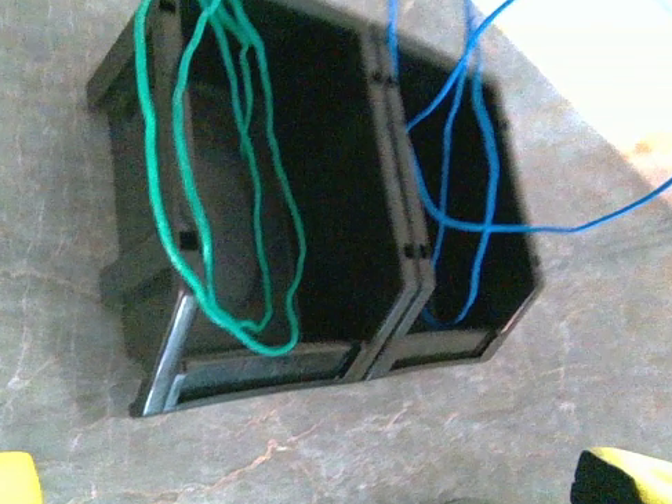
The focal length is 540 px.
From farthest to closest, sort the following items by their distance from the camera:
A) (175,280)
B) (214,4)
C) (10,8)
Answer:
(10,8) > (214,4) > (175,280)

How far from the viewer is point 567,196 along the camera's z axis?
0.59 m

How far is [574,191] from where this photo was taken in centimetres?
61.0

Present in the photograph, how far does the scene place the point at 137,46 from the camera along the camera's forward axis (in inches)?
7.45

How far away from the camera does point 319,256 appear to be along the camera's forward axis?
290 mm

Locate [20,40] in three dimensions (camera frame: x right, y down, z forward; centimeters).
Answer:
(-14.1, -9.5, 23.6)

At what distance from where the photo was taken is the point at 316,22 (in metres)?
0.27

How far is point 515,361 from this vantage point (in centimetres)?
44.1

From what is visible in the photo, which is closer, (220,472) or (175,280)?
(175,280)

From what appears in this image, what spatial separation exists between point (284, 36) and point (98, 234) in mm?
131

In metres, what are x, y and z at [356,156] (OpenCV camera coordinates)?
(0.010, -0.047, 0.272)

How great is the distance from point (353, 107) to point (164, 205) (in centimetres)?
12.8

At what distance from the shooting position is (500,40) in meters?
0.58

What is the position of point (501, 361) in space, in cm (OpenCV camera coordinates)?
(12.8, 8.5, 42.9)

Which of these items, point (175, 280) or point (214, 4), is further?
point (214, 4)

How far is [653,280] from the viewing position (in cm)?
70.3

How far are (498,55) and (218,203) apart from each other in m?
0.40

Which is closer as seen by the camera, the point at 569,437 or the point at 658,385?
the point at 569,437

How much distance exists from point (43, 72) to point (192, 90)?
75mm

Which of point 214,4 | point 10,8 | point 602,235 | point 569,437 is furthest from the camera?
point 602,235

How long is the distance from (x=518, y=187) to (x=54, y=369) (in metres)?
0.28

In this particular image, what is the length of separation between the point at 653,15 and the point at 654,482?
623mm

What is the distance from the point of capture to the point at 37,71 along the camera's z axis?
0.24m
